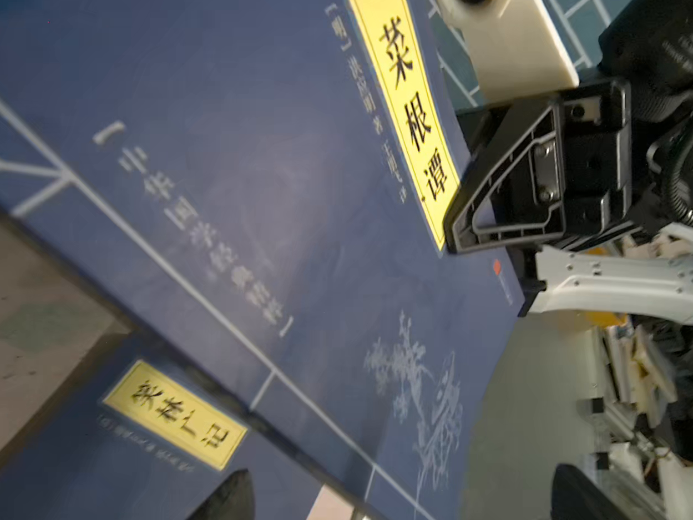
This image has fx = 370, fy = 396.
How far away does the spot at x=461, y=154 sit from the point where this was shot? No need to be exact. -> That's 16 cm.
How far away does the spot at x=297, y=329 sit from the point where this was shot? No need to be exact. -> That's 9 cm.
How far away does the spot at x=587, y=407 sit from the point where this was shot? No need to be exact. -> That's 69 cm.
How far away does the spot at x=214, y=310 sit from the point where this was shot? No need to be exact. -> That's 8 cm.
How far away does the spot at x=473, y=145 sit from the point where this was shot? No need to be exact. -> That's 18 cm.
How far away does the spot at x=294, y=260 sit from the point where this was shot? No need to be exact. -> That's 10 cm.
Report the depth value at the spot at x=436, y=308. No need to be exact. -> Close to 15 cm.
